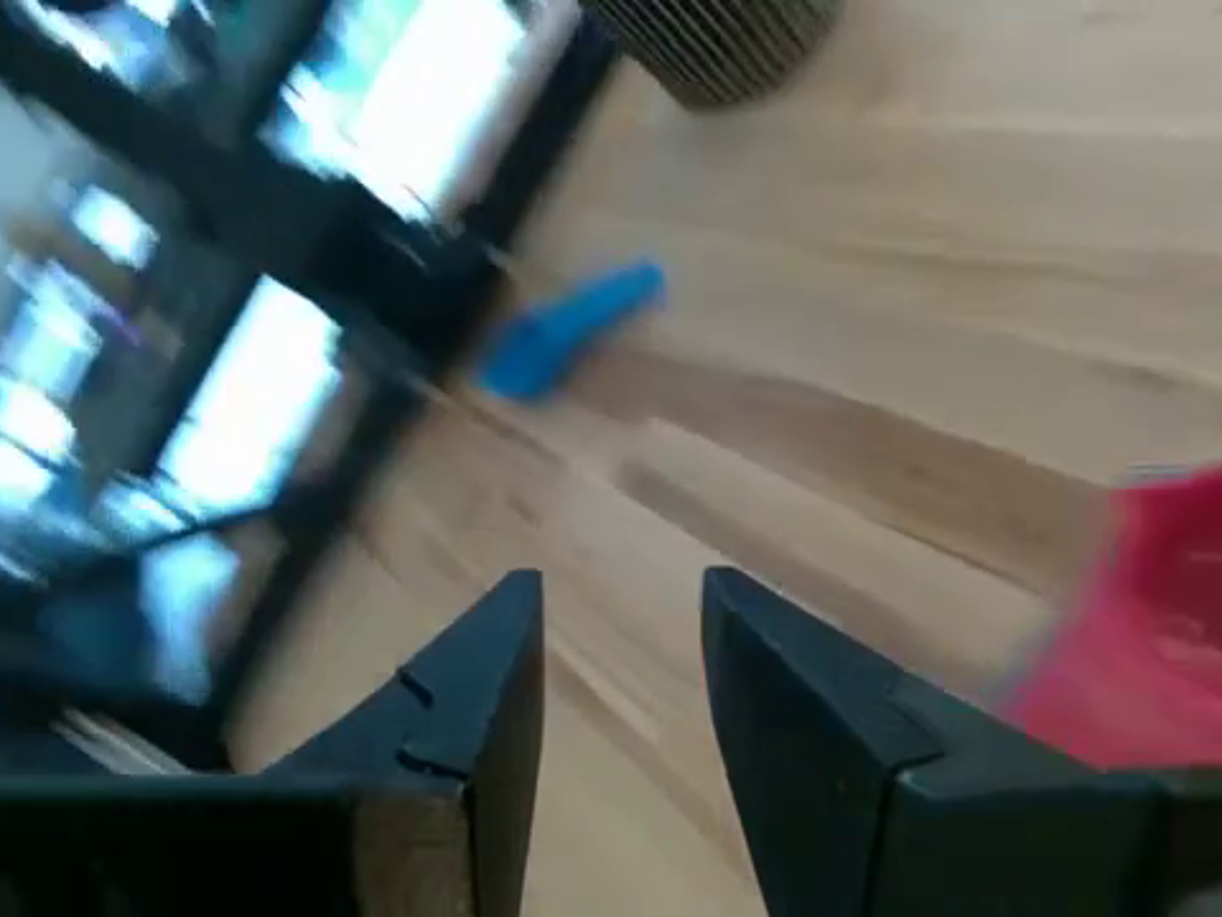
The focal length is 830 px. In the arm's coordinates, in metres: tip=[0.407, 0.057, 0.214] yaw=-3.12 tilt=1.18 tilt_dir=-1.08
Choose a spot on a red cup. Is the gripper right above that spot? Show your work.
Red cup: at (1190, 673)
Spot straight below the gripper: (1169, 829)
Error right in the image ≈ 0.030 m
Error up in the image ≈ 0.021 m
Image right, in the arm's axes = (cos(yaw), sin(yaw)) = (cos(-3.12), sin(-3.12)) = (-1.000, -0.022)
Image up, in the arm's axes = (-sin(yaw), cos(yaw)) = (0.022, -1.000)
Move = error right * image right + error up * image up = 0.030 * (-1.000, -0.022) + 0.021 * (0.022, -1.000) = (-0.030, -0.022) m
Goal = tip + move = (0.407, 0.057) + (-0.030, -0.022) = (0.377, 0.035) m
Length of the move = sqrt((-0.030)^2 + (-0.022)^2) = 0.037 m
Lined up (within 0.02 m)? 0.037 >= 0.02, so no
